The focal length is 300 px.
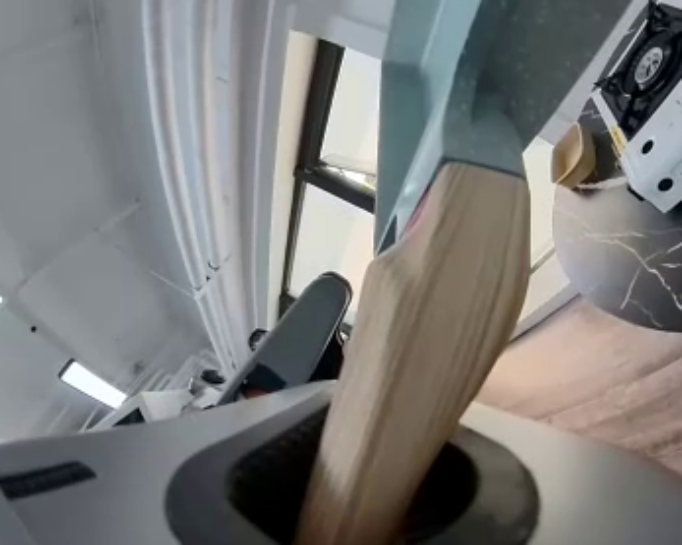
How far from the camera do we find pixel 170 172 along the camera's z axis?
1.235 m

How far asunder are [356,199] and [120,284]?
289.9 cm

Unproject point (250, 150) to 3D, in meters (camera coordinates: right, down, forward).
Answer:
(-0.556, -0.723, 1.664)

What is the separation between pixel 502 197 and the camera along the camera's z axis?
5.6cm

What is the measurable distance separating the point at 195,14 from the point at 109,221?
232.1 cm

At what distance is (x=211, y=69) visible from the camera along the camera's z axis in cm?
105.2

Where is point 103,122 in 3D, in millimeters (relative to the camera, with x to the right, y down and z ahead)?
(-1894, -1105, 1822)

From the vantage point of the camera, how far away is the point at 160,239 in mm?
2879

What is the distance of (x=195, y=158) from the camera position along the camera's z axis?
137.1cm

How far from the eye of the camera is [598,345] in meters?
1.039

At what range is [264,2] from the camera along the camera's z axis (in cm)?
99.4

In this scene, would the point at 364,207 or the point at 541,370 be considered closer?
the point at 541,370

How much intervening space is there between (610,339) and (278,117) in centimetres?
191.4

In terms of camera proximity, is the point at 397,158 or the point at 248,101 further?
the point at 248,101

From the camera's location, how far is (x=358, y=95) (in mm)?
1540

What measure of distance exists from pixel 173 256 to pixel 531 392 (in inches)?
131.79

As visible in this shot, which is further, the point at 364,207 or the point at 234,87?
the point at 364,207

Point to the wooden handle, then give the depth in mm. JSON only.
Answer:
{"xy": [413, 317], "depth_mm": 58}
